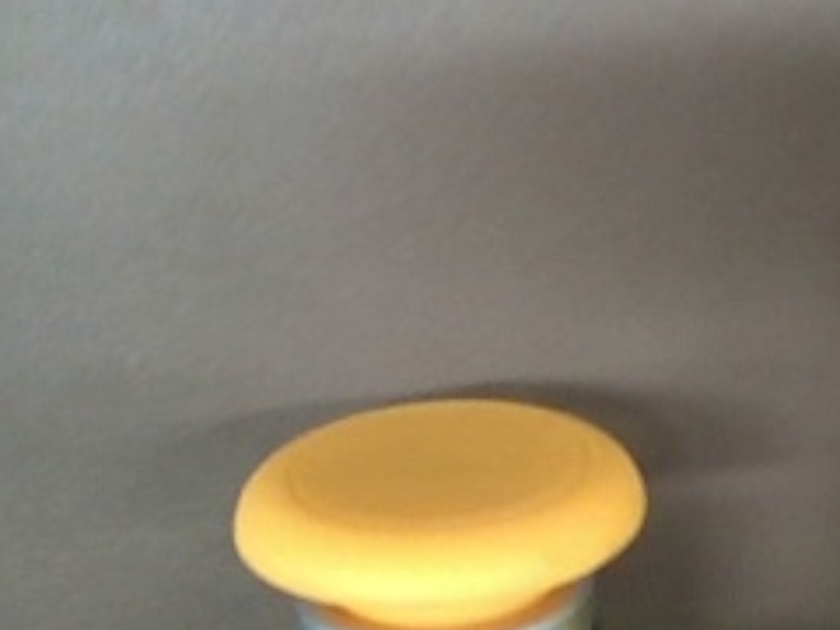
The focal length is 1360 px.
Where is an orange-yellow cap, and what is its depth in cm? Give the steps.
Pixel: (432, 519)
Edges: (236, 521), (642, 521)
Size in pixels = 642 - 236 = 406 px
True size: about 4.0 cm
Distance from the camera = focal length * true size / size in pixels = 1360 * 4.0 / 406 = 13.4 cm
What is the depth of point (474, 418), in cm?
14.9
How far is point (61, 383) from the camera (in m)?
0.160
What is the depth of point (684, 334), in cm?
15.5
